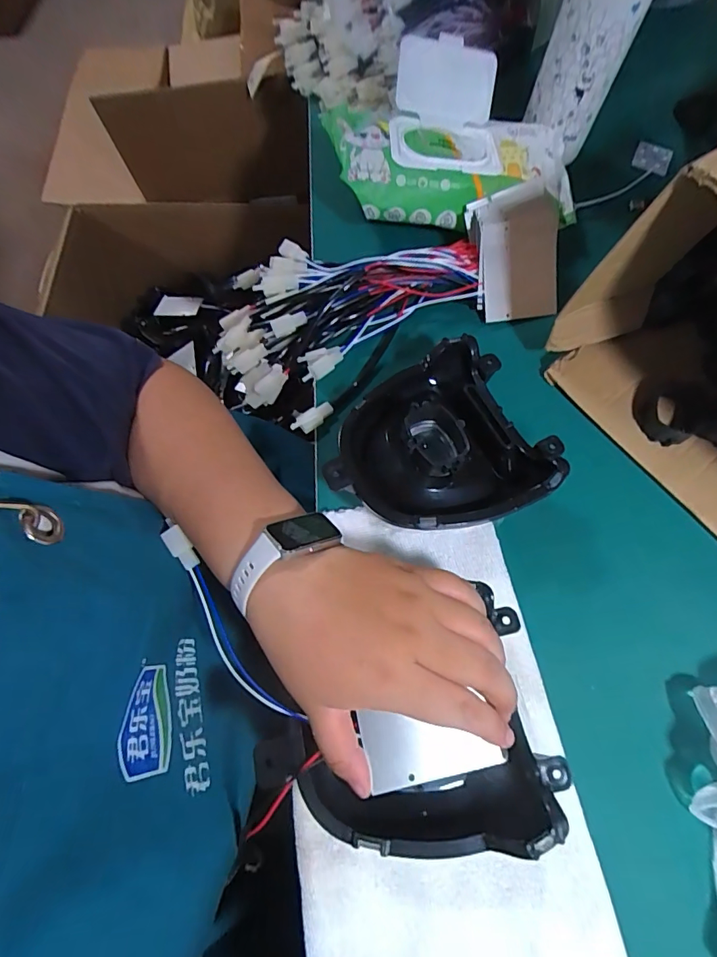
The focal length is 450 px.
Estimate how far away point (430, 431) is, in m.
0.298
